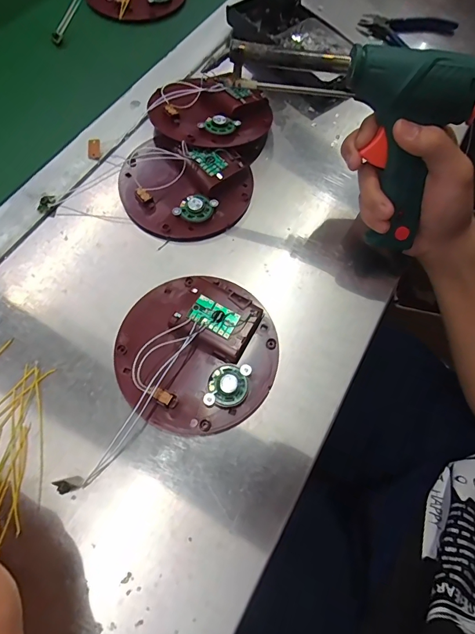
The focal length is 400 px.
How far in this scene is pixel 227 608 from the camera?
0.849 ft

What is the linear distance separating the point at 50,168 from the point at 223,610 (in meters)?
0.384

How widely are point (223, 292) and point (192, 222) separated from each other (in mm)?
79

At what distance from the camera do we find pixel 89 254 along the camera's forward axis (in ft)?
1.134

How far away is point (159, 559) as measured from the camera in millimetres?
265

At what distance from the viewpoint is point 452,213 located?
0.948 ft

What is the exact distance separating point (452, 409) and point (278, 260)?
281 mm

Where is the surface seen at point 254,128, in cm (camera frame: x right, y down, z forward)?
(1.7, -18.6, 37.8)

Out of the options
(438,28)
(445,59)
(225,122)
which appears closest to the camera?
(445,59)

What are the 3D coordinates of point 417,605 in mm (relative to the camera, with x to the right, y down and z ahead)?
(142, 225, 320)

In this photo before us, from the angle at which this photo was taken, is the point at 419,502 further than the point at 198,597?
Yes

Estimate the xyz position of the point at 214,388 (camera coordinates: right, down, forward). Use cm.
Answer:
(-1.6, 5.1, 29.2)

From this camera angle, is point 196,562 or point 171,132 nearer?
point 196,562

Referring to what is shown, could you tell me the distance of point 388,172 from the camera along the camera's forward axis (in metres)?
0.296

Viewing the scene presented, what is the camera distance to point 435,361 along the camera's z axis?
50.0 centimetres

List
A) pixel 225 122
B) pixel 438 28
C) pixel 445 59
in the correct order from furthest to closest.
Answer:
pixel 438 28 → pixel 225 122 → pixel 445 59

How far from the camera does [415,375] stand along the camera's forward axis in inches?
19.68

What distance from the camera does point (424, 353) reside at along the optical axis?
50.5 centimetres

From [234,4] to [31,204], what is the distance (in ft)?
1.141

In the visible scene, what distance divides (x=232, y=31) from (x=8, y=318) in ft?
1.373

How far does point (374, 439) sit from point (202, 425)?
287 mm

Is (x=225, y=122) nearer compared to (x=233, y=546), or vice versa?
(x=233, y=546)

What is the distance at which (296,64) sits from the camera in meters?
0.264
